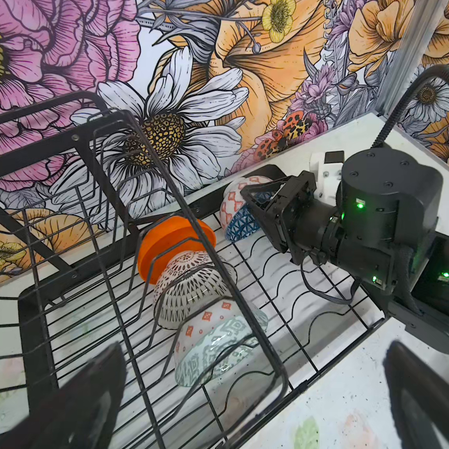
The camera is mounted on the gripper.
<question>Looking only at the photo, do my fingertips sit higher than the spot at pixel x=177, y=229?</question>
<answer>no</answer>
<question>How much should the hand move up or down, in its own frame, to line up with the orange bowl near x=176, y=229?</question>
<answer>down by 8.8 centimetres</answer>
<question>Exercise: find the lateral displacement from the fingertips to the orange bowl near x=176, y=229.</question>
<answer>left by 10.1 centimetres</answer>
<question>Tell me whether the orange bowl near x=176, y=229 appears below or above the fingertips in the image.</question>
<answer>above</answer>
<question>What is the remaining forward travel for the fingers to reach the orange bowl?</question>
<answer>23.6 centimetres</answer>
